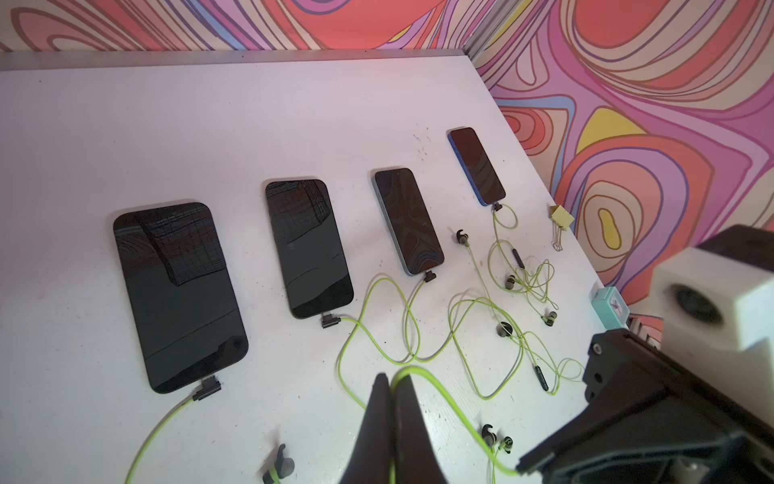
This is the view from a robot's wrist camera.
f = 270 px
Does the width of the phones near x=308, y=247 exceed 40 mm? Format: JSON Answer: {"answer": true}
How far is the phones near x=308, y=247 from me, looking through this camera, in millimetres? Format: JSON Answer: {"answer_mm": 305}
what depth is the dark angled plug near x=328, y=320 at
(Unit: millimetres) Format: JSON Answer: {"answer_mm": 291}
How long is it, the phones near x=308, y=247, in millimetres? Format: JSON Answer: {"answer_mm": 148}
